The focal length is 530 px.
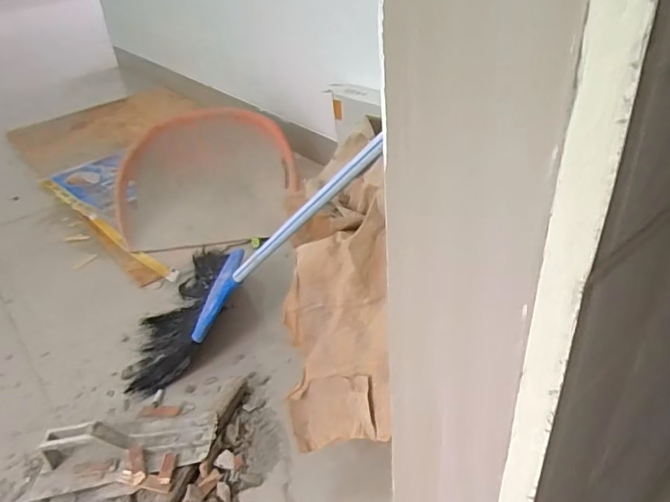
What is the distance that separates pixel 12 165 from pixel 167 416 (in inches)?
36.62

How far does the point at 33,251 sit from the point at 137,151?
0.312 m

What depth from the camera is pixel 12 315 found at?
93.8 centimetres

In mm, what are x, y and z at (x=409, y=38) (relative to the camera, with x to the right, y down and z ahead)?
(31, -88, 219)

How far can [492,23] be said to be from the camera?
0.187 m

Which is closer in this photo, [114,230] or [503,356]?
[503,356]

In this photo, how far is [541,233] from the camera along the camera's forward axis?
208 millimetres

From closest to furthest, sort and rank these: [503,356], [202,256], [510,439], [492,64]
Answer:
[492,64] < [503,356] < [510,439] < [202,256]

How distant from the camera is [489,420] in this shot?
0.286 m

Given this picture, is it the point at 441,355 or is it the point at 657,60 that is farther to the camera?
the point at 441,355

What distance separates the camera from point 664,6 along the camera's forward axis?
14.9 cm

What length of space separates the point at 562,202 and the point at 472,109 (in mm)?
50

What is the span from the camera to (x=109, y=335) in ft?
3.035

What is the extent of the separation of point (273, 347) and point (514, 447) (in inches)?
24.69

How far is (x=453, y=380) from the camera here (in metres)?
0.297

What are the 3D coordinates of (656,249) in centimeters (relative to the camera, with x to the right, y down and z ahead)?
(14.9, -0.1, 24.3)

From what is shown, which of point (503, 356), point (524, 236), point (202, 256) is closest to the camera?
point (524, 236)

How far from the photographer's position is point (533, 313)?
22.8 centimetres

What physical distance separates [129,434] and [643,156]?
0.730 metres

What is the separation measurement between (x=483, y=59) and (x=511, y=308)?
4.25 inches

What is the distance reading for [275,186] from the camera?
1223mm

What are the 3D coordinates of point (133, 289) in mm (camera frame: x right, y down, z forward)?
(-377, 72, 1004)

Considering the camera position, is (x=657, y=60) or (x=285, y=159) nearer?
(x=657, y=60)
